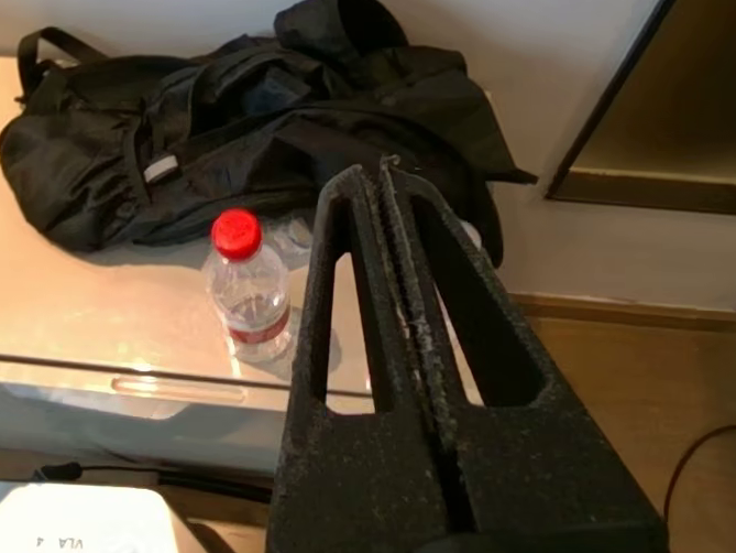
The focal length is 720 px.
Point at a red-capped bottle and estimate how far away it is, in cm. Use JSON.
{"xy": [256, 294], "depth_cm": 53.2}
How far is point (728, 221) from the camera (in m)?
1.011
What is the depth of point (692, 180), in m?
0.949
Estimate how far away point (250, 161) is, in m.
0.591
